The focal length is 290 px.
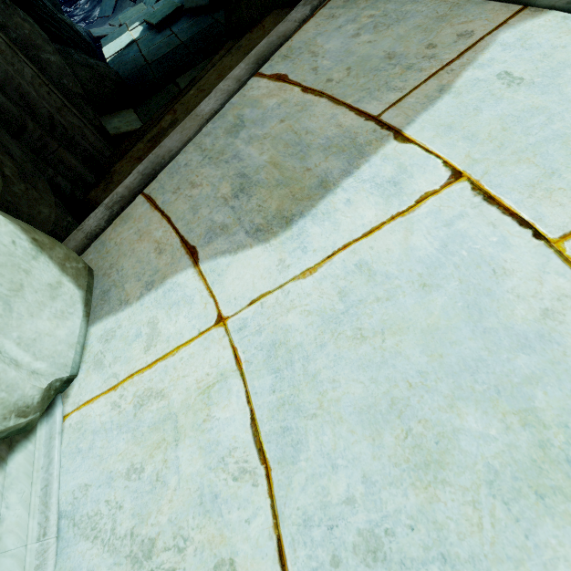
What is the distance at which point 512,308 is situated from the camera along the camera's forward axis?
114 cm

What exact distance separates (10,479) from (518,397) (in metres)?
2.16

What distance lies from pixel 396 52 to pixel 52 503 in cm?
332

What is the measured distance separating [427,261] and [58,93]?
3891 millimetres

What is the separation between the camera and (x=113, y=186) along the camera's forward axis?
8.65 ft

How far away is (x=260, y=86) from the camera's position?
2.43 metres

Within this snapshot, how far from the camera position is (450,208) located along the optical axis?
1.42 metres

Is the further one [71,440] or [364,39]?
[364,39]

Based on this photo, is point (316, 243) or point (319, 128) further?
point (319, 128)

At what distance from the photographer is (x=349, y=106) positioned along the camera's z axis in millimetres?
1980

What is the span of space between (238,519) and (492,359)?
1129mm

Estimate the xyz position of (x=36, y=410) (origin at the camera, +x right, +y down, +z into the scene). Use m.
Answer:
(-1.23, 0.62, 1.44)

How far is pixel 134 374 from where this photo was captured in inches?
60.5

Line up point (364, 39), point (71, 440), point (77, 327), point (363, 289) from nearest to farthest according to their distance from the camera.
1. point (363, 289)
2. point (71, 440)
3. point (77, 327)
4. point (364, 39)

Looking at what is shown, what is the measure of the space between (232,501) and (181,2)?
9713 mm

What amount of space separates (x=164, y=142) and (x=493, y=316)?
2.57 metres

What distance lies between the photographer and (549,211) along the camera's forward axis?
4.17ft

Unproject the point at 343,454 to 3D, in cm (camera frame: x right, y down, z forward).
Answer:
(22, 64, 110)

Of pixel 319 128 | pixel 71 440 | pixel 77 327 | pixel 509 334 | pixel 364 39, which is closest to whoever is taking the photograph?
pixel 509 334

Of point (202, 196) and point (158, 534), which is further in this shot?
point (202, 196)

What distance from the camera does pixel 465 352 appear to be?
1.12m

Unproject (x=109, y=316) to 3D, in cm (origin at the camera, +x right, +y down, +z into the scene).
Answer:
(-107, 19, 178)

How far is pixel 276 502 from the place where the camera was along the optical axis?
1.09 metres
